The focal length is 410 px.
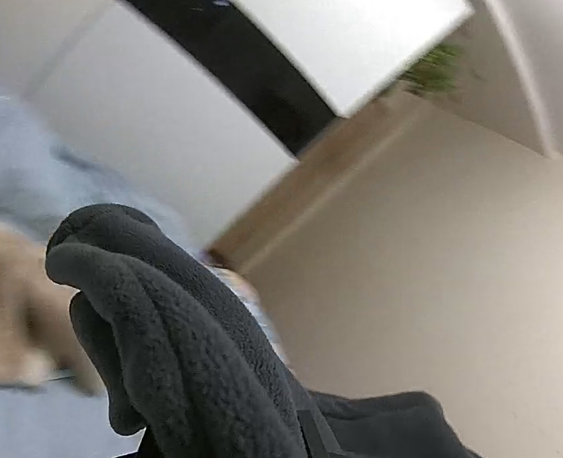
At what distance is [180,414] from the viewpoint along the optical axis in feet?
0.20

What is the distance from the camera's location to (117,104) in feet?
4.50

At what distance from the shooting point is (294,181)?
3.33m

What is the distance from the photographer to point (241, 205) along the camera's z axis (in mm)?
1747

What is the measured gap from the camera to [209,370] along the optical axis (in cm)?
6.6

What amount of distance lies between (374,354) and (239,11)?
193.9 centimetres

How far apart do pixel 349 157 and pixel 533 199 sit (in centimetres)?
159.7

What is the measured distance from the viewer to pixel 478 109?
2731 mm

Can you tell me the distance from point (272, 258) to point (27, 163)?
2.90 metres

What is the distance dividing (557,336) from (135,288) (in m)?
2.17

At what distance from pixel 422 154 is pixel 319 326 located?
1586mm

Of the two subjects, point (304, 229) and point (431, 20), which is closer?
point (431, 20)

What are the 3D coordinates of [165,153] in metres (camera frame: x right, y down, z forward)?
(-0.433, -0.302, 1.524)

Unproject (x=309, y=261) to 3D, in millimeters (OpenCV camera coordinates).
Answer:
(222, 249, 3204)

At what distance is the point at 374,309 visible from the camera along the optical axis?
2.54 metres

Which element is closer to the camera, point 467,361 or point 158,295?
point 158,295

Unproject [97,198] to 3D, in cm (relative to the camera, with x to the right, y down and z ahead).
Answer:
(-42.0, -8.3, 88.7)

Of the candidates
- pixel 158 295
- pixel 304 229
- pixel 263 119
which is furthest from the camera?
pixel 304 229

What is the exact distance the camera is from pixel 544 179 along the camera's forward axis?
2.25 meters

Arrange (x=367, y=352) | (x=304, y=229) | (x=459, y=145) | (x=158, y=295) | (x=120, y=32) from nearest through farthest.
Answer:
(x=158, y=295), (x=120, y=32), (x=367, y=352), (x=459, y=145), (x=304, y=229)

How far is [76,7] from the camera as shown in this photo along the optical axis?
3.767 feet

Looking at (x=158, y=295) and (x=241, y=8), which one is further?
(x=241, y=8)

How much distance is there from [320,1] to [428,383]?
188.0cm
